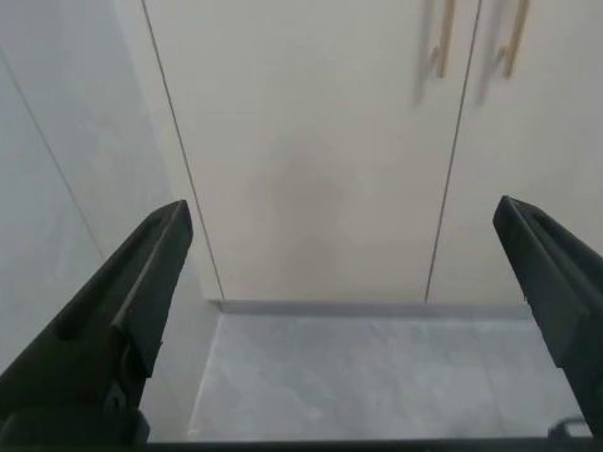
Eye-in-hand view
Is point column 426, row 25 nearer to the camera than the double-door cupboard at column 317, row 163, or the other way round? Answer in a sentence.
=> Looking at the double-door cupboard at column 317, row 163 and point column 426, row 25, the camera sits closer to point column 426, row 25.
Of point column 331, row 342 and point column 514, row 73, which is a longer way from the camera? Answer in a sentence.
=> Between point column 514, row 73 and point column 331, row 342, the one that lies farther from the camera is point column 331, row 342.
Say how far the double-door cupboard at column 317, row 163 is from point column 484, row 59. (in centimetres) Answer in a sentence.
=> distance from the double-door cupboard at column 317, row 163 to point column 484, row 59 is roughly 26.0 centimetres
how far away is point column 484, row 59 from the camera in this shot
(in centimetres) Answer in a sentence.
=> From where the picture was taken, point column 484, row 59 is about 50.8 centimetres away.
